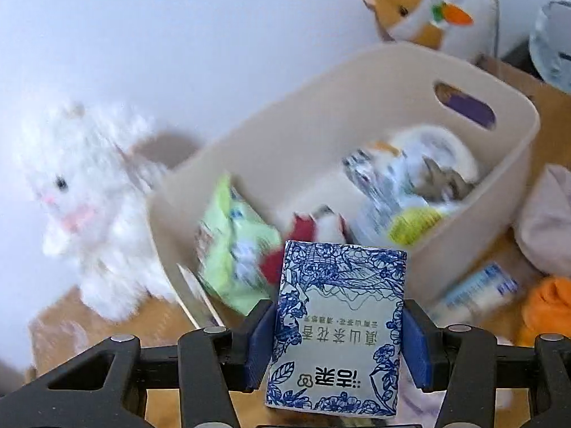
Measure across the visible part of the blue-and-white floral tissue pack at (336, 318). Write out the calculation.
Real size ≈ 5.5 cm
Endpoints: (329, 414), (342, 244)
Size in pixels = √((342 - 329)² + (414 - 244)²) = 170 px
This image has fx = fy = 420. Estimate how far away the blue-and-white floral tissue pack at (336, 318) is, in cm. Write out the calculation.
Distance from the camera = focal length × real size / size in pixels = 420 × 5.5 / 170 = 13.6 cm
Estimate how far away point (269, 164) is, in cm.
41.5
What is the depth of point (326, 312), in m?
0.131
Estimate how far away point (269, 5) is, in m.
0.439
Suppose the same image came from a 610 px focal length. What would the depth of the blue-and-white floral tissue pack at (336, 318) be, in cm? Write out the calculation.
Distance from the camera = focal length × real size / size in pixels = 610 × 5.5 / 170 = 19.7 cm
